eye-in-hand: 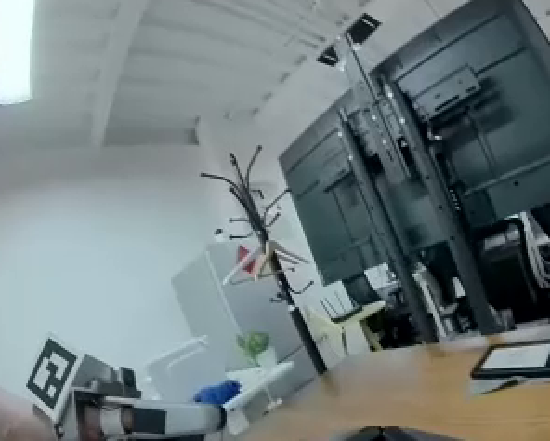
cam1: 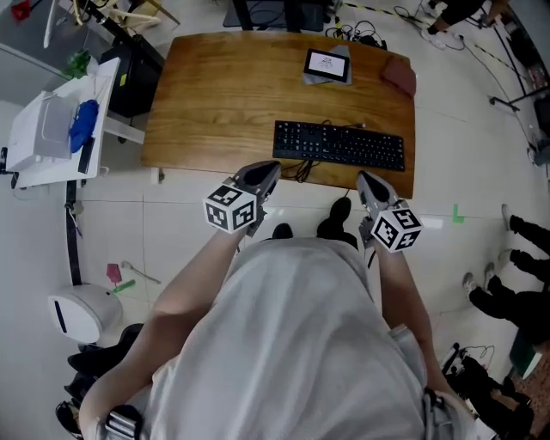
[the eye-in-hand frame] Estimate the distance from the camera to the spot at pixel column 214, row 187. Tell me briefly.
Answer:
2.75 m or so.
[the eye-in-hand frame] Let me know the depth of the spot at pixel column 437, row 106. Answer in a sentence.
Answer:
I'd estimate 0.70 m.
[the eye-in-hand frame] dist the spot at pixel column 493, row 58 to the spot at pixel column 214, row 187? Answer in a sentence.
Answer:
They're about 2.40 m apart.
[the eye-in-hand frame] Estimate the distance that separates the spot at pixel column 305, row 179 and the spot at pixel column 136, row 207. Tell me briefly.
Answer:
About 1.56 m.
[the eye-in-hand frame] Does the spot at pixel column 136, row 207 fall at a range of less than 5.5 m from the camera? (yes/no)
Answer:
yes
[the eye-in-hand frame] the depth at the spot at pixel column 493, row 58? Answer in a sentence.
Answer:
It's roughly 0.63 m from the lens.
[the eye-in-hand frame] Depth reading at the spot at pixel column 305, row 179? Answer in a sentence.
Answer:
The depth is 1.32 m.
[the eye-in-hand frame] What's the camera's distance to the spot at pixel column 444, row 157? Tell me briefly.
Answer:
Looks like 0.77 m.
